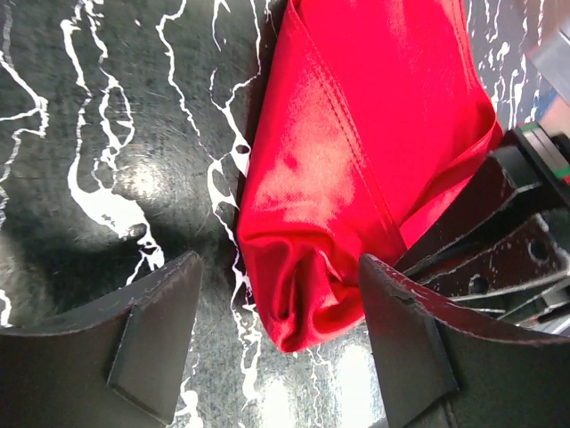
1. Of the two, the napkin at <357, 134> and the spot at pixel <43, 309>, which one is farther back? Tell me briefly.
Looks like the napkin at <357, 134>.
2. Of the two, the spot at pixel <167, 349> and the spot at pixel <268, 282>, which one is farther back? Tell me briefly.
Looks like the spot at pixel <268, 282>.
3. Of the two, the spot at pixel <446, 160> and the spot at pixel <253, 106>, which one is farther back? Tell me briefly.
Looks like the spot at pixel <446, 160>.
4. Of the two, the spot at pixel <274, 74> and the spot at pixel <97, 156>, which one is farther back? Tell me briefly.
Looks like the spot at pixel <274, 74>.
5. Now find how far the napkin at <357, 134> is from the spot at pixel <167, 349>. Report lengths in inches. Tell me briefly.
I'd say 6.1 inches.
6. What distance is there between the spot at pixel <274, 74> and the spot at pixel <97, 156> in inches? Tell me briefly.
roughly 3.4 inches
